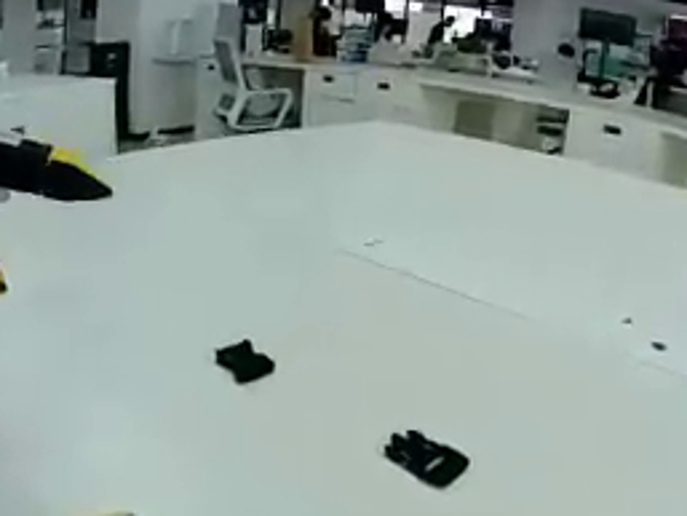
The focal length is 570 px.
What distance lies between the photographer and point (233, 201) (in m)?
0.546

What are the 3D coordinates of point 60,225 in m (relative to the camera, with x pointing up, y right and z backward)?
(0.031, -0.259, -0.469)

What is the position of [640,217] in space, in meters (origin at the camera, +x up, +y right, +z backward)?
(0.049, 0.330, -0.575)

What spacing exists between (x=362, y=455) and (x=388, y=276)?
182mm

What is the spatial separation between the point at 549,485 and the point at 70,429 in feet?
0.673

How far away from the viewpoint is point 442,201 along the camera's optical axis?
1.890 feet

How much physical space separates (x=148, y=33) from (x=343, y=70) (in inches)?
91.83

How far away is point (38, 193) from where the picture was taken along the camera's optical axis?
321 millimetres

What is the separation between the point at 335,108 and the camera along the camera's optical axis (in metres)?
2.975

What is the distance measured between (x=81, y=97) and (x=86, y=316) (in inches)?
75.30

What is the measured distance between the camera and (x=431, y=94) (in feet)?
8.889

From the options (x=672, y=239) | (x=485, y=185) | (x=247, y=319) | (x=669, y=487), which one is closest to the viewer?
(x=669, y=487)

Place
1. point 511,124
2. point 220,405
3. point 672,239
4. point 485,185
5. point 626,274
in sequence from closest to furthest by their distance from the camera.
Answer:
1. point 220,405
2. point 626,274
3. point 672,239
4. point 485,185
5. point 511,124

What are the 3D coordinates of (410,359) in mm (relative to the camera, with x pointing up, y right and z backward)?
(-53, 34, -289)

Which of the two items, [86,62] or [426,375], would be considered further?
[86,62]

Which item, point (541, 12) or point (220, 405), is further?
point (541, 12)

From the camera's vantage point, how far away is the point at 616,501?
188 millimetres

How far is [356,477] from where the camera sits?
207 millimetres

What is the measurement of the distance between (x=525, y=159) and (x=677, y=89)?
3158mm

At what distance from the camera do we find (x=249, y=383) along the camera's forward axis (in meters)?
0.266

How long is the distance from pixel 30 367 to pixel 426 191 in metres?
0.448

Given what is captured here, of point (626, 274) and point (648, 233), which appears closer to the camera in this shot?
point (626, 274)

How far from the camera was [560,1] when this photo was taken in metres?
4.551
